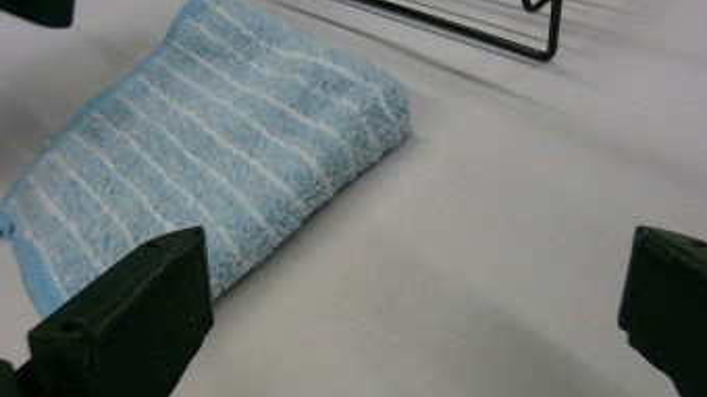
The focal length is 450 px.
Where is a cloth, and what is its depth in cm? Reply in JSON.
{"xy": [215, 152], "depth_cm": 18.9}
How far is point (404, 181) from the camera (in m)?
0.19
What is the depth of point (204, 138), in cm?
19.6
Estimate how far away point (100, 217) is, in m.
0.19
